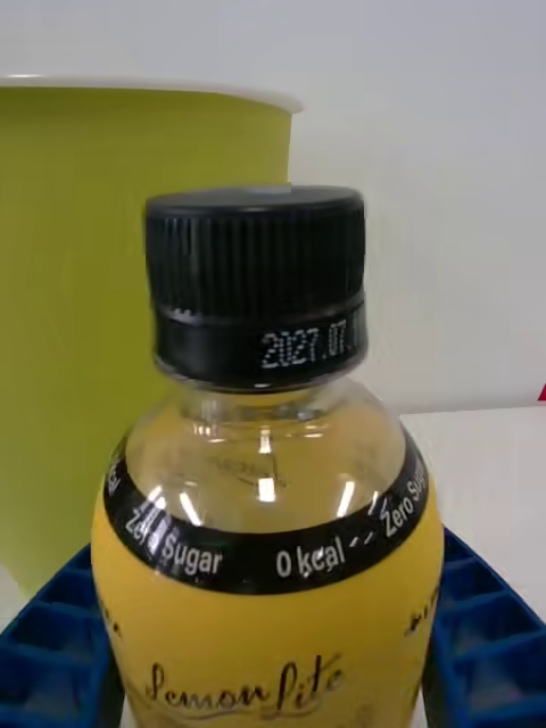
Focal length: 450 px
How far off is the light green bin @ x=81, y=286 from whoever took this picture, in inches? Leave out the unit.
5.4
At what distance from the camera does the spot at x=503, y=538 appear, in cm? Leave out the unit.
26.3
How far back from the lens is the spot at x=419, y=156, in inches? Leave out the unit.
11.8
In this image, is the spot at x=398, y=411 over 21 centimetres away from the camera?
yes
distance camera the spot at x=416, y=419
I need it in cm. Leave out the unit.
37.9
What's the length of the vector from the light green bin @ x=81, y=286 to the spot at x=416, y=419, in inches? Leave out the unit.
12.3
